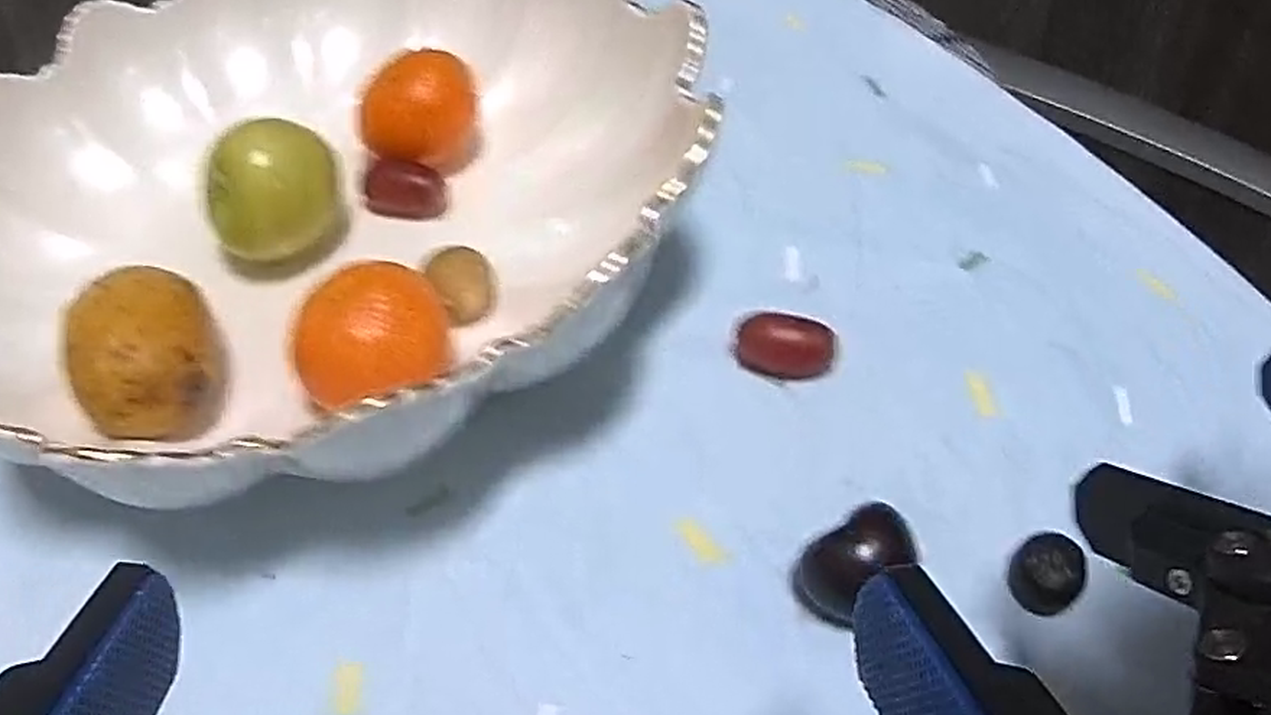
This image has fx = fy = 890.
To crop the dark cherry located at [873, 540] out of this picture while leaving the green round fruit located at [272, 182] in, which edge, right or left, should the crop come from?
right

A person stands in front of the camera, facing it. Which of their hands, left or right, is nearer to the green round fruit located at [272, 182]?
right

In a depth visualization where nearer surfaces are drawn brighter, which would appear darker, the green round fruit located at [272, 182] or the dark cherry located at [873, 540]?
the green round fruit

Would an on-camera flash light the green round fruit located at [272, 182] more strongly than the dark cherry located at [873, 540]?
no

